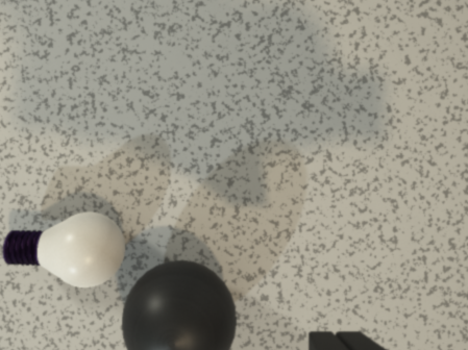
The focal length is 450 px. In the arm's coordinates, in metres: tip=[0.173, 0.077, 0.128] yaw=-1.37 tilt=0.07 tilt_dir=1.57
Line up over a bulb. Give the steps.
Bulb: at (71, 249)
Spot straight below the gripper: (295, 263)
Offset right in the picture ≈ -0.084 m
Offset up in the picture ≈ 0.012 m
Picture right, in the arm's axes = (cos(yaw), sin(yaw)) = (cos(-1.37), sin(-1.37)) = (0.199, -0.980)
Picture up, in the arm's axes = (-sin(yaw), cos(yaw)) = (0.980, 0.199)
Move = offset right × picture right + offset up × picture up = -0.084 × (0.199, -0.980) + 0.012 × (0.980, 0.199) = (-0.005, 0.085) m
New position = tip + move = (0.173, 0.077) + (-0.005, 0.085) = (0.168, 0.162) m
Length of the move = √((-0.005)² + 0.085²) = 0.085 m
Lined up before the move (within 0.02 m)? 0.085 ≥ 0.02, so no
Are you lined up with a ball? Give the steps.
Ball: at (178, 321)
Spot straight below the gripper: (295, 263)
Offset right in the picture ≈ -0.044 m
Offset up in the picture ≈ -0.008 m
Picture right, in the arm's axes = (cos(yaw), sin(yaw)) = (cos(-1.37), sin(-1.37)) = (0.199, -0.980)
Picture up, in the arm's axes = (-sin(yaw), cos(yaw)) = (0.980, 0.199)
Move = offset right × picture right + offset up × picture up = -0.044 × (0.199, -0.980) + (-0.008) × (0.980, 0.199) = (-0.017, 0.042) m
New position = tip + move = (0.173, 0.077) + (-0.017, 0.042) = (0.156, 0.119) m
Length of the move = √((-0.017)² + 0.042²) = 0.045 m
Lined up (within 0.02 m)? 0.045 ≥ 0.02, so no
